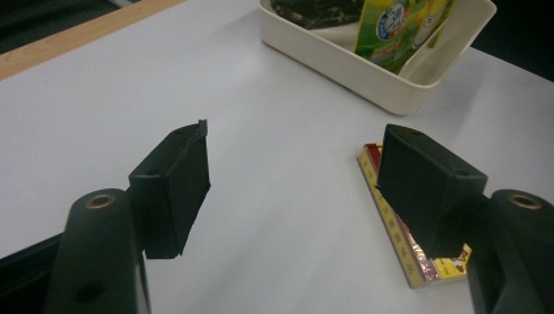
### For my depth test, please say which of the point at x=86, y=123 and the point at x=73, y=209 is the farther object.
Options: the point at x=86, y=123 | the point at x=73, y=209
the point at x=86, y=123

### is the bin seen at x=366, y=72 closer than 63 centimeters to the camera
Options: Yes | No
Yes

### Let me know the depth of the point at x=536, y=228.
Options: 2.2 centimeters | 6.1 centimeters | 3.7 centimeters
6.1 centimeters

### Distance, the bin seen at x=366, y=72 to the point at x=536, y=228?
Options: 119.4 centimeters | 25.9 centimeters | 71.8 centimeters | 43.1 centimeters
25.9 centimeters

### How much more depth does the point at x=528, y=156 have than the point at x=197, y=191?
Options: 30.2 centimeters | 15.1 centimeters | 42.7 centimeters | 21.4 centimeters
21.4 centimeters

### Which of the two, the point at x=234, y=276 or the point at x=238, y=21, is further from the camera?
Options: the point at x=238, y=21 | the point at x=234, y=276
the point at x=238, y=21

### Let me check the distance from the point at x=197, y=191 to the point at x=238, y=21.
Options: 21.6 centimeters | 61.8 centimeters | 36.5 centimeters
36.5 centimeters

